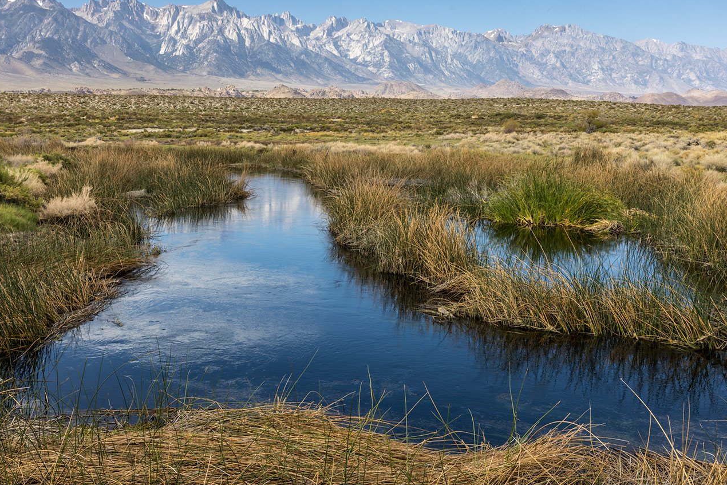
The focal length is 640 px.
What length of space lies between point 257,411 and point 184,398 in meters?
0.65

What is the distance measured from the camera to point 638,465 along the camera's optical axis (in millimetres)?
4521

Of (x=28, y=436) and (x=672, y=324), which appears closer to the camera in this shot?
(x=28, y=436)

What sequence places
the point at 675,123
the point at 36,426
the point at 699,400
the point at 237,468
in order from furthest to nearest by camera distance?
the point at 675,123
the point at 699,400
the point at 36,426
the point at 237,468

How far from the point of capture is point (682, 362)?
7.01 m

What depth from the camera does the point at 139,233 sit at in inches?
485

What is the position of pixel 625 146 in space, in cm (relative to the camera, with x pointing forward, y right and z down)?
(2980, 1202, -439)

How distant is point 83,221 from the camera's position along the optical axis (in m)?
12.7

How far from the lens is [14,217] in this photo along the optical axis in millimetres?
12039

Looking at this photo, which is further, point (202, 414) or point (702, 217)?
point (702, 217)

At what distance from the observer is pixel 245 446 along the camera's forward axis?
14.4 ft

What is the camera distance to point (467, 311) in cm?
842

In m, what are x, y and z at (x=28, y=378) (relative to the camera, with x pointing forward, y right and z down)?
(6.28, -3.32, 1.35)

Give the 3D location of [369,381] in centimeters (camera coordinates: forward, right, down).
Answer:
(654, 6, 140)

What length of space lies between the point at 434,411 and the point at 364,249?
6.30 meters

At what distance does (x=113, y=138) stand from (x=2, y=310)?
32081 mm

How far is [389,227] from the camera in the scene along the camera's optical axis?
1124 cm

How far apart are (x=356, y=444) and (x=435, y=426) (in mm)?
1431

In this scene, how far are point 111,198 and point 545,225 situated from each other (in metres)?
9.55

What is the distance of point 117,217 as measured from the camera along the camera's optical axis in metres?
13.1

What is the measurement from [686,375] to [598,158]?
45.9 ft

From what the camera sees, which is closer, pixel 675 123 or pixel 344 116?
pixel 675 123

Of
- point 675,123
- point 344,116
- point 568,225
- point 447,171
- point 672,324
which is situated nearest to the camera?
point 672,324
